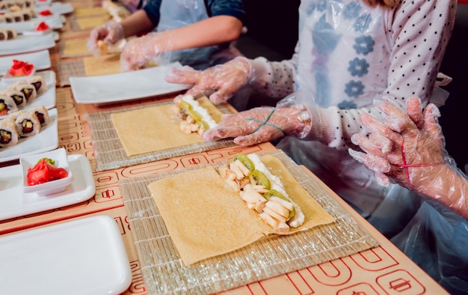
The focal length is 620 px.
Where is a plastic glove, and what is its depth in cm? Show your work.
Position in the image: (411, 153)
Opposite edges: (363, 114), (466, 204)
Size in the image = √((466 - 363)² + (204 - 114)²) = 137 px
Actual size ≈ 20.3 cm
Depth = focal length × actual size / size in the image = 620 × 20.3 / 137 = 91.9 cm
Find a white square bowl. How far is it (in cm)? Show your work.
Position in the image: (51, 184)
Opposite edges: (22, 177), (69, 167)
Size in the image = √((69 - 22)² + (177 - 167)²) = 48 px
Actual size ≈ 7.1 cm
Depth = focal length × actual size / size in the image = 620 × 7.1 / 48 = 91.7 cm
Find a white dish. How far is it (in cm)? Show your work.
Position in the image: (125, 85)
Opposite edges: (72, 91), (188, 85)
Size in the image = √((188 - 72)² + (91 - 85)²) = 116 px
Actual size ≈ 23.1 cm
Depth = focal length × actual size / size in the image = 620 × 23.1 / 116 = 123.5 cm
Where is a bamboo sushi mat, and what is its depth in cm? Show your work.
Position in the image: (116, 150)
Opposite edges: (92, 141), (232, 142)
Size in the image = √((232 - 92)² + (142 - 141)²) = 140 px
Actual size ≈ 23.1 cm
Depth = focal length × actual size / size in the image = 620 × 23.1 / 140 = 102.3 cm
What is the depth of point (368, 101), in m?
1.15
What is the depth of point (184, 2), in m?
1.55
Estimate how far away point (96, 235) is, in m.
0.82
